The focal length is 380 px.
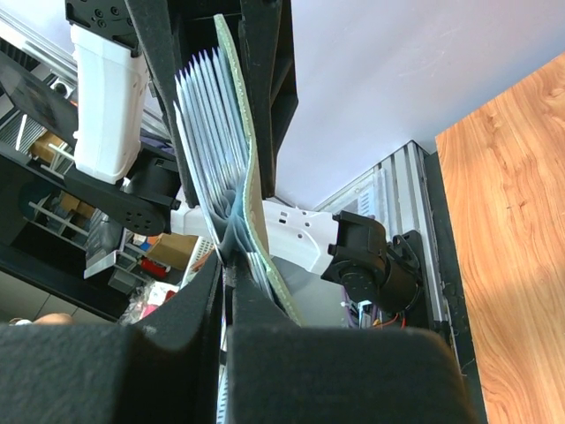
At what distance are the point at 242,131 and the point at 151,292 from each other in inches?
157.48

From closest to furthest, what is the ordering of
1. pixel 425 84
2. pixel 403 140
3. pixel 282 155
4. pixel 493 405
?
pixel 493 405 < pixel 425 84 < pixel 403 140 < pixel 282 155

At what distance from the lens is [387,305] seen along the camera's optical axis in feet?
1.629

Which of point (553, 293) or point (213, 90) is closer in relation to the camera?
point (213, 90)

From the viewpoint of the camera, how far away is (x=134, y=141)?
38.4 cm

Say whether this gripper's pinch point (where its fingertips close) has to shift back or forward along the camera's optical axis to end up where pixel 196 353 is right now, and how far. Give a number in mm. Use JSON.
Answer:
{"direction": "back", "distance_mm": 96}

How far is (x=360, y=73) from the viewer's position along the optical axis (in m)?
0.640

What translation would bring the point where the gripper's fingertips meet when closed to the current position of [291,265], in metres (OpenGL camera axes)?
(0.039, -0.098, -0.688)

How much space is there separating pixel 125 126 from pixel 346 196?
527 millimetres

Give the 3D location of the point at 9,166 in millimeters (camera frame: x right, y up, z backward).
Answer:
(-3112, 519, -4002)

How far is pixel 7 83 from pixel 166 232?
1.537 feet

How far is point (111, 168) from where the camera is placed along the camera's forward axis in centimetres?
39.0

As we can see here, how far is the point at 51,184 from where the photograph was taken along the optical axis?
4166 mm

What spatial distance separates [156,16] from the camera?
14.8 centimetres

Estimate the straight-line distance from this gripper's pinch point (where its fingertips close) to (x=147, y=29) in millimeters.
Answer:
99

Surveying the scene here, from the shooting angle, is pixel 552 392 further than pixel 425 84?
No

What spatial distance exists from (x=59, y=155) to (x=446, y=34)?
4400 millimetres

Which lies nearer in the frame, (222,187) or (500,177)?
(222,187)

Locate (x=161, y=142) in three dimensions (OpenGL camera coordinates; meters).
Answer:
(-0.236, 0.136, -0.722)

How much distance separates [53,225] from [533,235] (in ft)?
15.208

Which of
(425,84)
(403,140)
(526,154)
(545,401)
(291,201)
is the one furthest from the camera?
(291,201)

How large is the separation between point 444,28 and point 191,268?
83.4 centimetres

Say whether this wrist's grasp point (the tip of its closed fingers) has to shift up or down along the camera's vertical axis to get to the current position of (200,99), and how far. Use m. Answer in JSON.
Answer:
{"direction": "up", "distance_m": 0.058}

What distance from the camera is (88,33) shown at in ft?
0.898

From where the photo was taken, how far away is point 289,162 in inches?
31.45

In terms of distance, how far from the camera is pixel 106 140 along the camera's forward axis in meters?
0.365

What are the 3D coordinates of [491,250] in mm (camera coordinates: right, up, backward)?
(244, -45, -473)
